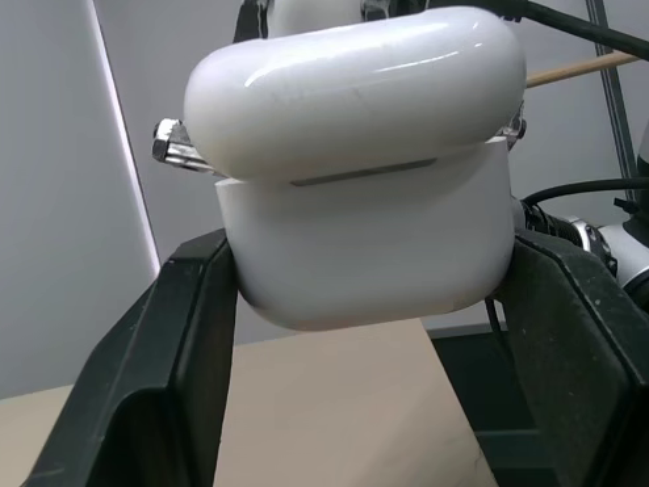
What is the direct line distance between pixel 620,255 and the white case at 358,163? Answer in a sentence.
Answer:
That's roughly 0.296 m.
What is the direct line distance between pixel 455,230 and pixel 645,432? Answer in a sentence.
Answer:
That's roughly 0.038 m.
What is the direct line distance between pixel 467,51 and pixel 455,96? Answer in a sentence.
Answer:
That's roughly 0.006 m.
